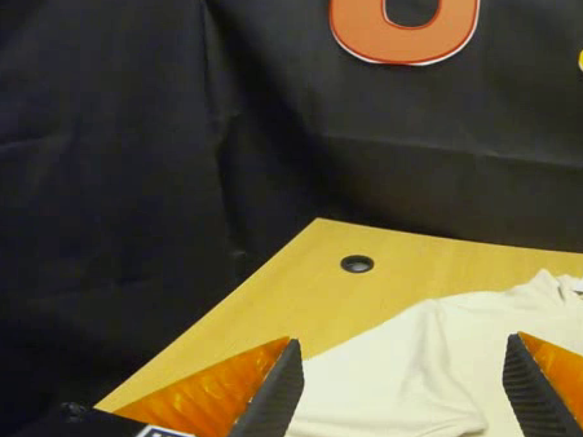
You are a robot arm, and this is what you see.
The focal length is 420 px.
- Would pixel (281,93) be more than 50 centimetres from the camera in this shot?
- Yes
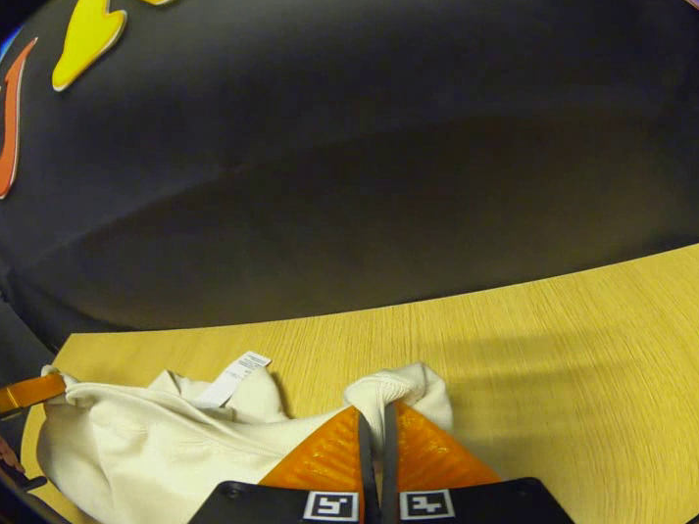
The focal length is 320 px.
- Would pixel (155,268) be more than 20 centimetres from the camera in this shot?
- Yes
